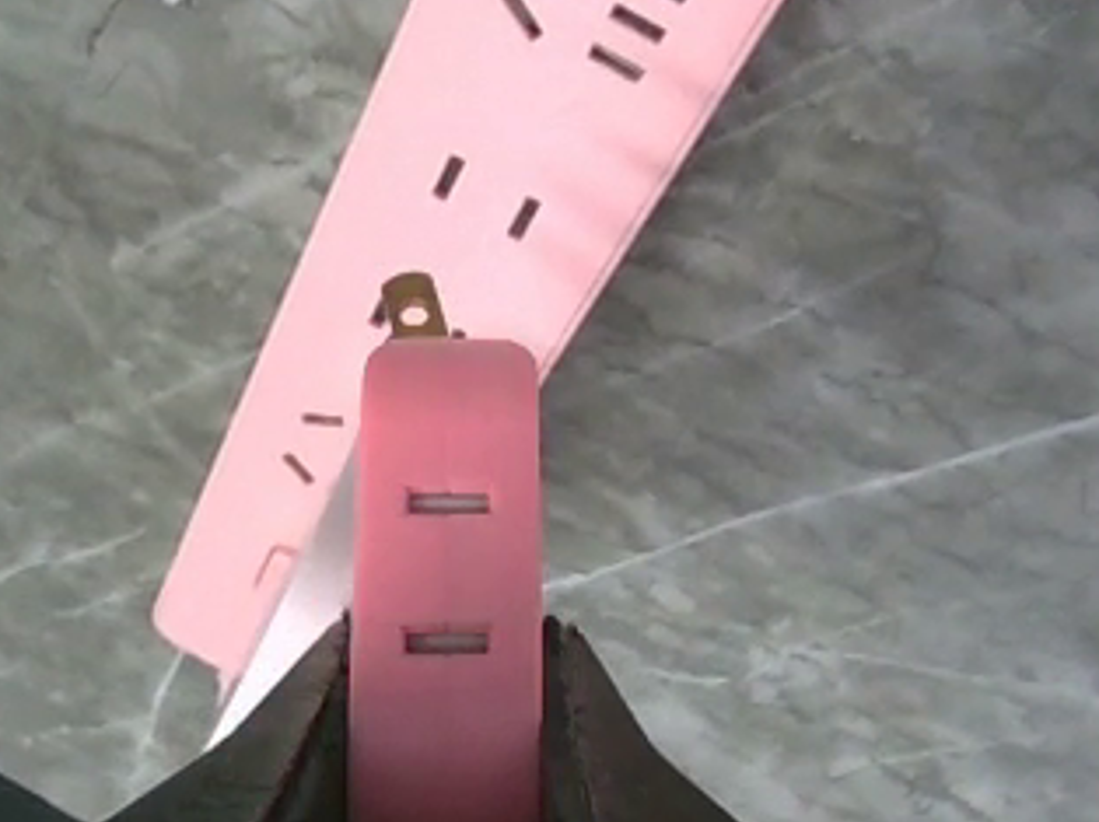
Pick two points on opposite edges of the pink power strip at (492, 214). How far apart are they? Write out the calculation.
Actual size: about 4.3 cm
Edge pixels: (351, 144), (608, 272)
Size in the image = sqrt((608 - 351)^2 + (272 - 144)^2) = 287 px
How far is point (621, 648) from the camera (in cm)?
30.2
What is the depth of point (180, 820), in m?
0.09
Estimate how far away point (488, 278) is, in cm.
21.4
